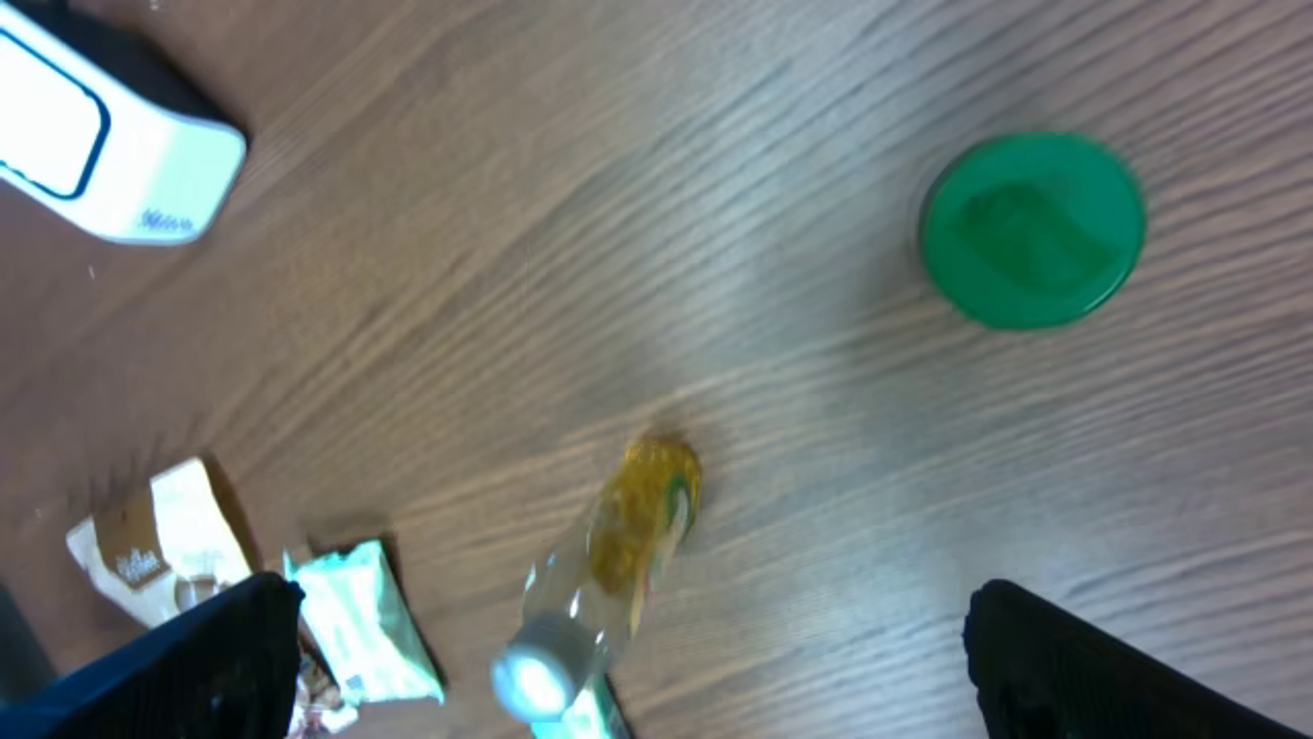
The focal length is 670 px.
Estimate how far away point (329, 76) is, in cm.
37.0
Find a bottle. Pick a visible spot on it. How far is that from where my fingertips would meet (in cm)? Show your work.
Where the fingertips would meet: pixel (648, 610), depth ≈ 9.5 cm
Bottle: pixel (589, 584), depth ≈ 25.0 cm
Forward = object depth - fingertip depth = 25.0 - 9.5 = 15.5 cm
Right of the fingertips ≈ -2.2 cm
Down from the fingertips ≈ 4.7 cm
Straight-line distance = √(forward² + right² + down²) = √(15.5² + (-2.2)² + 4.7²) = 16.3 cm
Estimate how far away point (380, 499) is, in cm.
43.7
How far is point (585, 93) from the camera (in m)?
0.331
